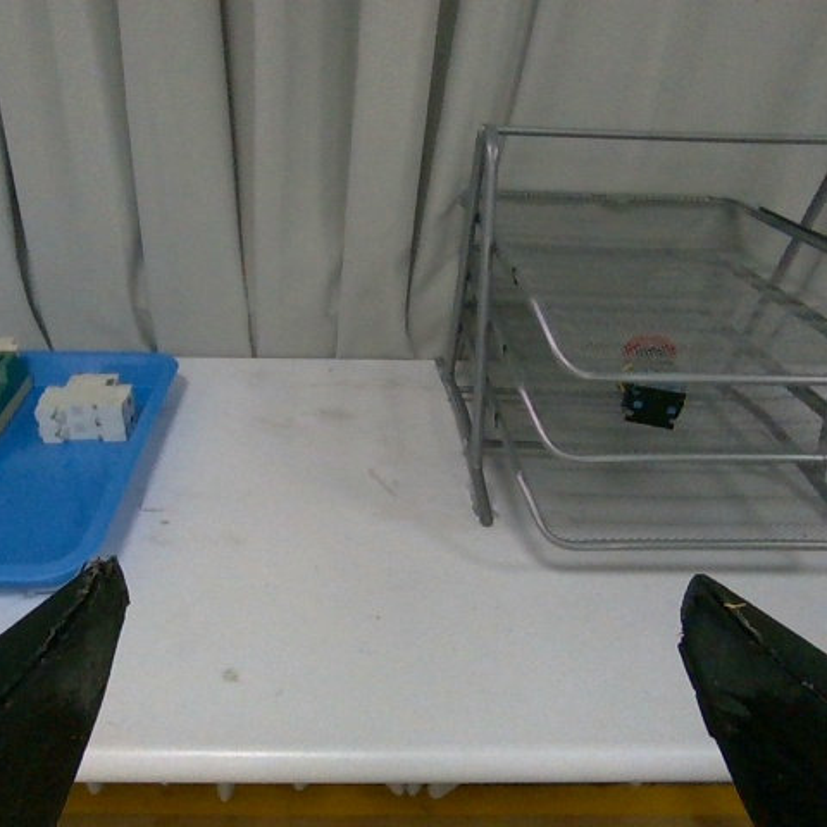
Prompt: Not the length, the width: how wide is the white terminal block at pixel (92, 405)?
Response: 83 mm

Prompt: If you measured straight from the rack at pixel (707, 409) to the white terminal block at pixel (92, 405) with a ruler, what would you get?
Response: 576 mm

